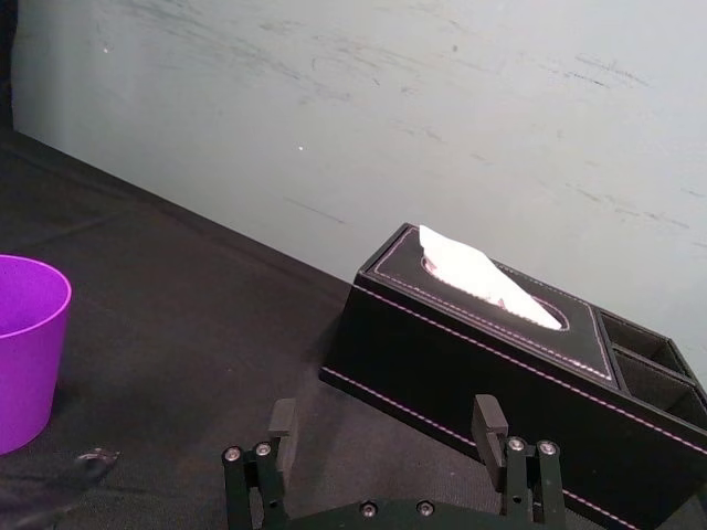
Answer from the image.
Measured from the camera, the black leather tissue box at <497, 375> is 27cm away.
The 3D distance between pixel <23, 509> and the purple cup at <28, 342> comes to 8cm.
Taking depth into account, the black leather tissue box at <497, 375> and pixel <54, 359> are 24cm apart.
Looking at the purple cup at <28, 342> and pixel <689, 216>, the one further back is pixel <689, 216>.
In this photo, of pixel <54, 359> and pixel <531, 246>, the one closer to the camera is pixel <54, 359>.
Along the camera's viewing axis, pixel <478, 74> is 57cm out.
